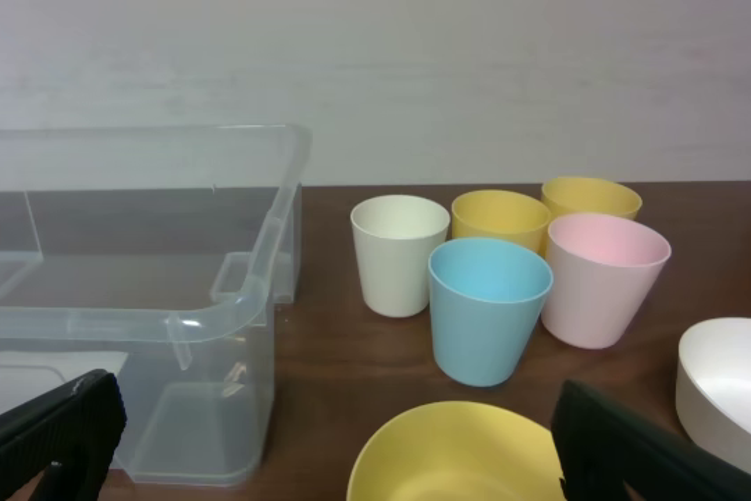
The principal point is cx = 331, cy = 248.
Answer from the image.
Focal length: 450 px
- What is the position of the cup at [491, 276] in inches, measured from the camera along the axes x right, y down, z forward?
= (4.5, 0.8, 12.6)
